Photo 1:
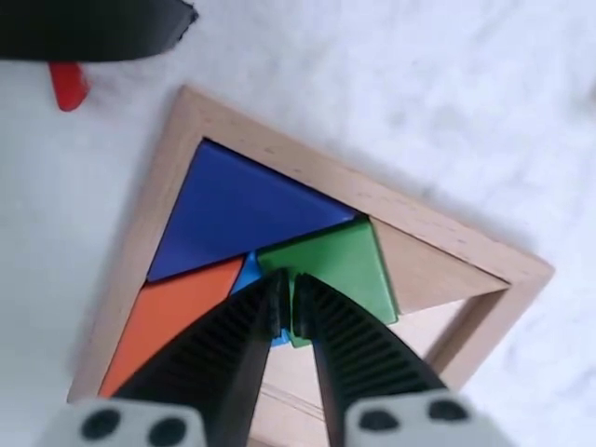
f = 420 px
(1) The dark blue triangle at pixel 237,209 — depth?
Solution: roughly 12.6 cm
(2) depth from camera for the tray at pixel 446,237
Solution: roughly 13.0 cm
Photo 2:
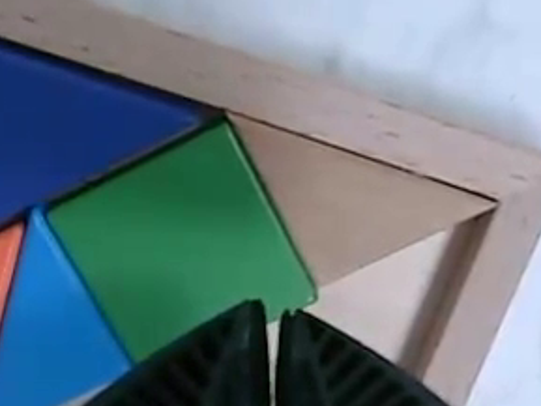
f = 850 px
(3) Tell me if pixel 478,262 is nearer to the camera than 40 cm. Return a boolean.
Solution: true
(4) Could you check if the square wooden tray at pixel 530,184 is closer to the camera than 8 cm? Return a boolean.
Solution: false
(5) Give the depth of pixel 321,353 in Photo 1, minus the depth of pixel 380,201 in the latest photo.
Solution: -5.4 cm
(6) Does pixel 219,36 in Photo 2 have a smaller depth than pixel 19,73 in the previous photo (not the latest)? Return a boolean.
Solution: false
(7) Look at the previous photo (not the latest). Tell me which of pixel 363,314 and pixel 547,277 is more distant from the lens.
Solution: pixel 547,277
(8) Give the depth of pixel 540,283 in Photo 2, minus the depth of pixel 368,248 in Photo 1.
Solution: 3.3 cm
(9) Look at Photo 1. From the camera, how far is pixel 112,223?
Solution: roughly 13.9 cm
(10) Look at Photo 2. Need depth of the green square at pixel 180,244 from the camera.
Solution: roughly 15.2 cm
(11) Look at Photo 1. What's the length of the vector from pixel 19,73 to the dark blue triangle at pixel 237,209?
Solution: roughly 7.5 cm
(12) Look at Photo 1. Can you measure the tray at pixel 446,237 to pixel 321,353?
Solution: roughly 5.8 cm
